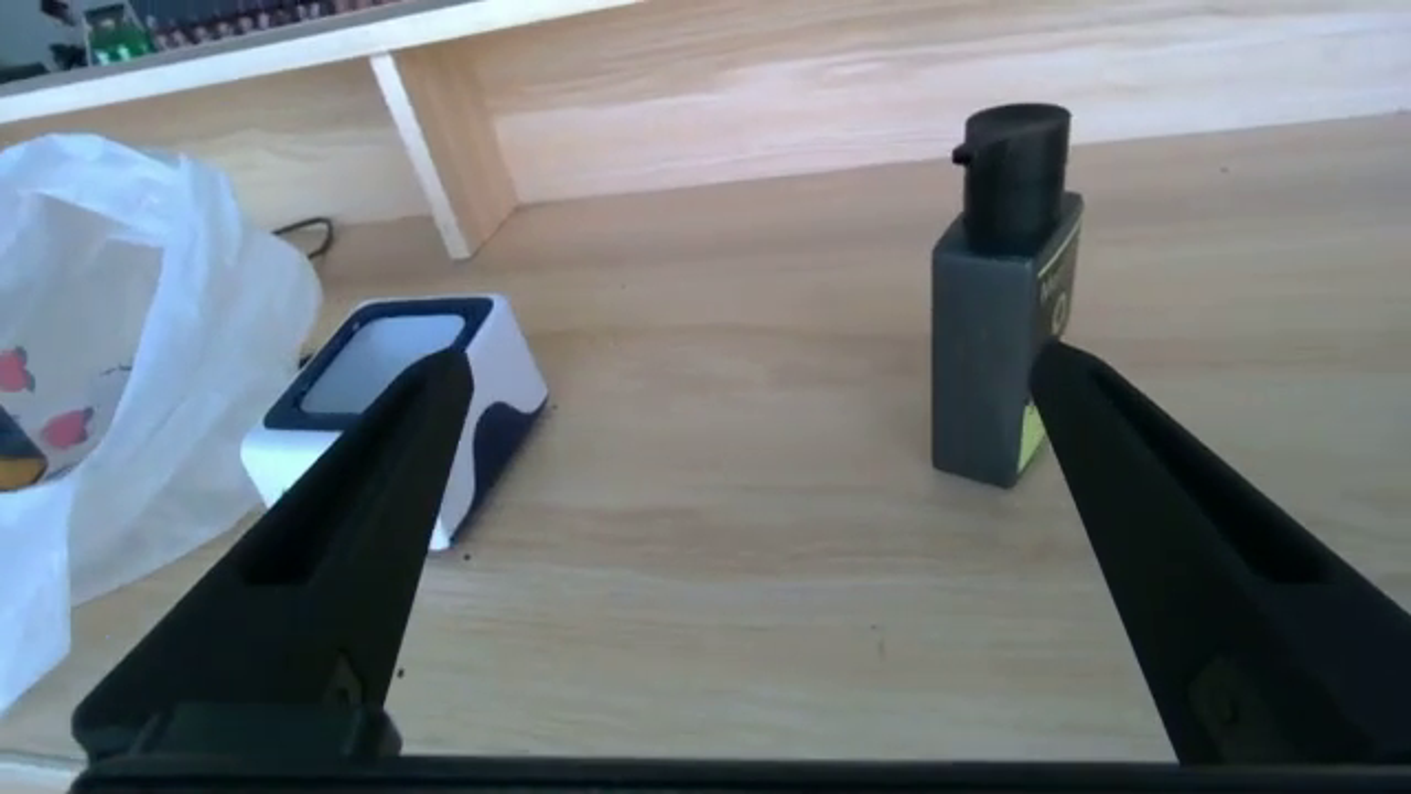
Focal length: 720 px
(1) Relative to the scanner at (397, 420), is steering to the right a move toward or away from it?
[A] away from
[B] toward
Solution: [A]
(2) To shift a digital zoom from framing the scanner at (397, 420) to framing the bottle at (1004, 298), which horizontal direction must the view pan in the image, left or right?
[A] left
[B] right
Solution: [B]
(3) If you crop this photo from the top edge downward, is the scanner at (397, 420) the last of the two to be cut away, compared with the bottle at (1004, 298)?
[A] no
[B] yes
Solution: [B]
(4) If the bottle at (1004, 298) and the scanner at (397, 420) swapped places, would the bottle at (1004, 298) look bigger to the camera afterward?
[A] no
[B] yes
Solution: [B]
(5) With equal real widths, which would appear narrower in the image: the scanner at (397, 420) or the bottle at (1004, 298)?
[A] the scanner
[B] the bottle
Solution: [B]
